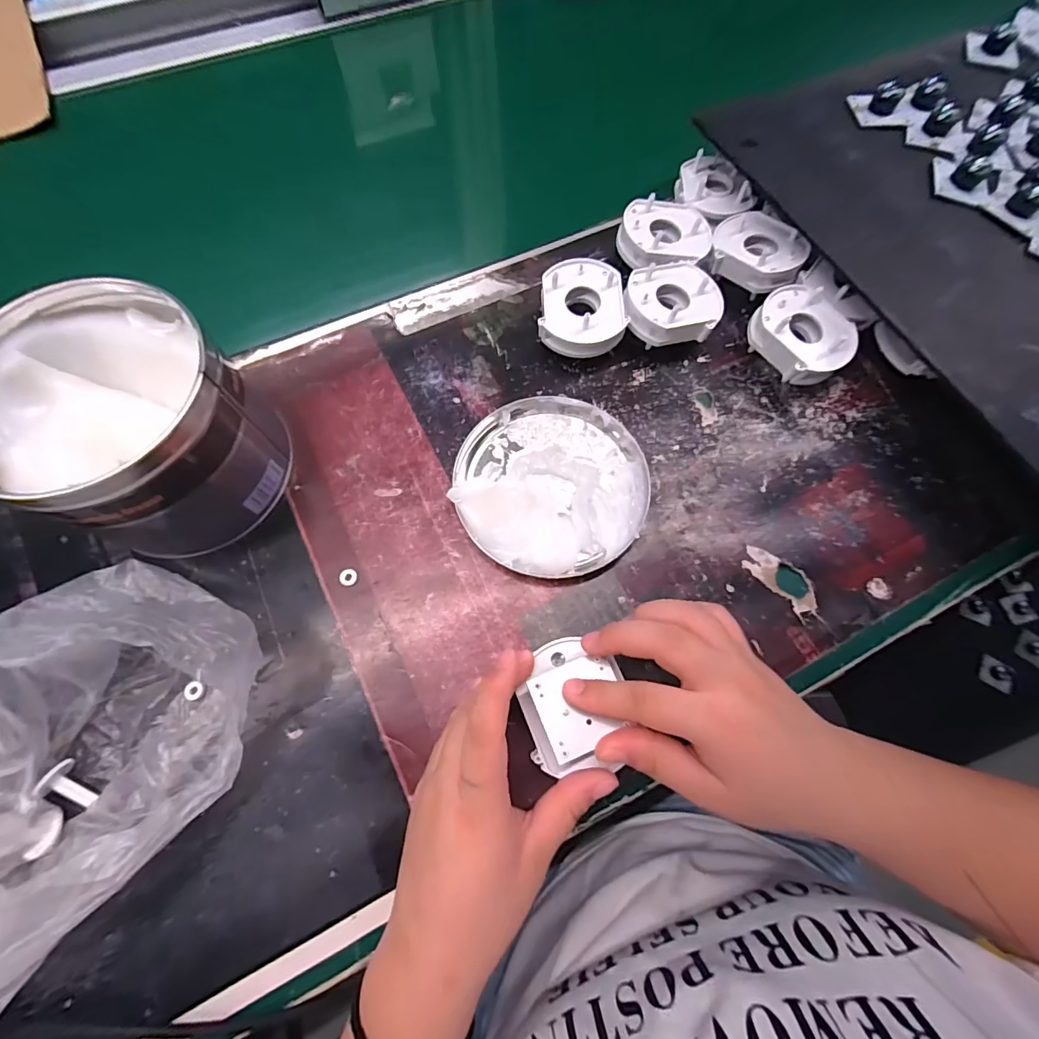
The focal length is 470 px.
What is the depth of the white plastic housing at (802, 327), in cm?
35.0
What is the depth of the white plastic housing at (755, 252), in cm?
36.9
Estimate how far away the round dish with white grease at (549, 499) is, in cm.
31.3
